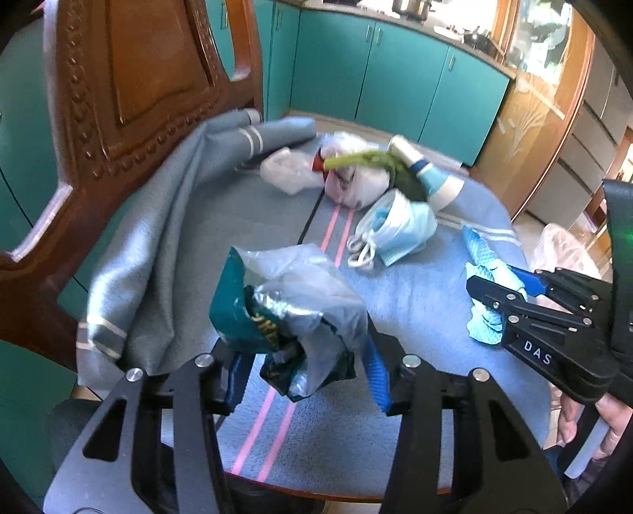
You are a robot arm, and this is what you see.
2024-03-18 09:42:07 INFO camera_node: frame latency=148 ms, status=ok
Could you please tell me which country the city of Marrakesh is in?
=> Morocco
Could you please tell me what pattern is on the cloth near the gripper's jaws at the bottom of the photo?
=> Pink parallel stripes
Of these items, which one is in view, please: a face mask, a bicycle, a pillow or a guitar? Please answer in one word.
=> Mask
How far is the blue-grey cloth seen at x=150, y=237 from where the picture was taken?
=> I'd estimate 4.9in.
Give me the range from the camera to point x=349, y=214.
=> 9.1in or so.
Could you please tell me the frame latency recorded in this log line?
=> 148 ms
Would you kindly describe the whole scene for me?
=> A wooden chair with a carved back stands in a kitchen, with a blue-grey cloth spread in front of it and several crumpled items on top, including a face mask and plastic packaging. Black gripper jaws reach in from the bottom, and another gripper is visible on the right near a person's hand. Teal cabinets line the background.
